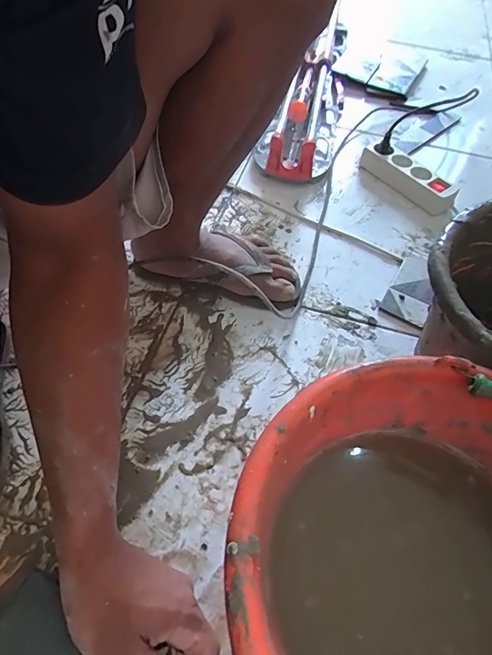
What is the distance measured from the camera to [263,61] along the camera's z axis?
0.289 metres

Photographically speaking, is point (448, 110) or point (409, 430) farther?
point (448, 110)

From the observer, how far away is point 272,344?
1.800 feet

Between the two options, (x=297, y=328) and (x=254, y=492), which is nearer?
(x=254, y=492)

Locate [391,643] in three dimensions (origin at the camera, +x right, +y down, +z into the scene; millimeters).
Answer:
(105, 228, 292)

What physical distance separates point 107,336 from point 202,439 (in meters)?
0.206

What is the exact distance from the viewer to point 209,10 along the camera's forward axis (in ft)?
0.834

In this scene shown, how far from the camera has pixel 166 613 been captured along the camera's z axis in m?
0.284

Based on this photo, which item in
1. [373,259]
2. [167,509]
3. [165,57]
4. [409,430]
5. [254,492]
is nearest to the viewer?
[254,492]

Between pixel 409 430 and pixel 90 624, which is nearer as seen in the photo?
pixel 90 624

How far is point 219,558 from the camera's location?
1.310 feet

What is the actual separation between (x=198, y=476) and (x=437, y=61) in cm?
127.6

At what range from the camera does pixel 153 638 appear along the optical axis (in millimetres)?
279

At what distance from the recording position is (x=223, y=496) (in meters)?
0.436

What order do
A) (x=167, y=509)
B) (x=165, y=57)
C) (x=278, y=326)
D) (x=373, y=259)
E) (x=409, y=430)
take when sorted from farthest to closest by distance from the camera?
(x=373, y=259) > (x=278, y=326) > (x=167, y=509) > (x=409, y=430) > (x=165, y=57)

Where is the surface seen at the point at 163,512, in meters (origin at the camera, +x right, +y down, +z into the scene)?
(-0.086, 0.194, 0.422)

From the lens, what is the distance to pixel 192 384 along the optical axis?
51.0 centimetres

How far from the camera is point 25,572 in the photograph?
0.386m

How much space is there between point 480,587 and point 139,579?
262 millimetres

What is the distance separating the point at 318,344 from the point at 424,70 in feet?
3.330

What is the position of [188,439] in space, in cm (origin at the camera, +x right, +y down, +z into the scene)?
(-6.6, 13.0, 46.7)

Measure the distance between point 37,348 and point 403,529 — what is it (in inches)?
12.89

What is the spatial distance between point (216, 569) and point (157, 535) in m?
0.068
